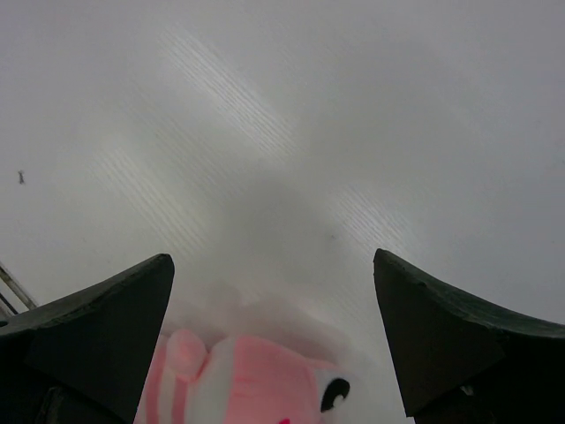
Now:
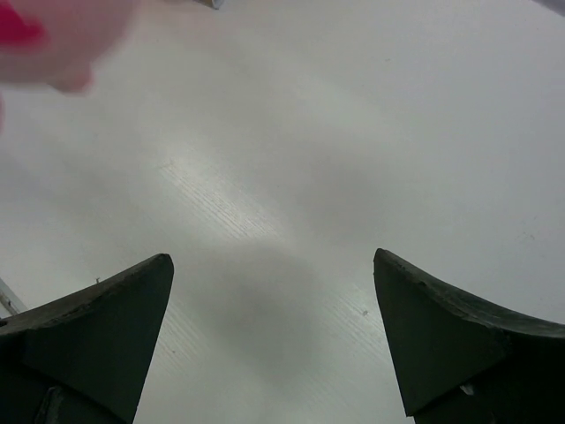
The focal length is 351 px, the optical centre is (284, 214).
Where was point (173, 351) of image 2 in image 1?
[108, 258]
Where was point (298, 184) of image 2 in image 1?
[265, 62]
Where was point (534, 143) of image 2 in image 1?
out of view
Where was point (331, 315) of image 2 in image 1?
[290, 233]
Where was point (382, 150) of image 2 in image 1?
[385, 18]
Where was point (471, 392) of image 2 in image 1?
on the gripper
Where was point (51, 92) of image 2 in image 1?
out of view
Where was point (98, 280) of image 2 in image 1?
[22, 173]
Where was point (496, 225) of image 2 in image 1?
[523, 136]
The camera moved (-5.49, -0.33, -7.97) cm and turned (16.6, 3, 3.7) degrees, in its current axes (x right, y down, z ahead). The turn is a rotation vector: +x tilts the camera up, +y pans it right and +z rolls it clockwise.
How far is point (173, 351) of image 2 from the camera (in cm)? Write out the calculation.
Match in image 1: (108, 258)
Lens distortion: small
Corrected for the turn = (108, 258) rotated by (-16.6, -3, -3.7) degrees = (74, 385)
Parallax in x = 74 - 173 = -99 px
Pixels from centre = 74 - 284 = -210 px
Depth = (focal length · move right - pixels from centre · move ahead) / parallax = (351 · (-5.49) - (-210) · (-7.97)) / (-99) = (-1926.99 - 1673.7) / (-99) = -3600.69 / (-99) = 36.4 cm
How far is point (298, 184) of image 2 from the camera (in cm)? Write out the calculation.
Match in image 1: (265, 62)
Lens distortion: small
Corrected for the turn = (265, 62) rotated by (-16.6, -3, -3.7) degrees = (243, 174)
Parallax in x = 243 - 298 = -55 px
Pixels from centre = 243 - 284 = -41 px
Depth = (focal length · move right - pixels from centre · move ahead) / parallax = (351 · (-5.49) - (-41) · (-7.97)) / (-55) = (-1926.99 - 326.77) / (-55) = -2253.76 / (-55) = 41.0 cm
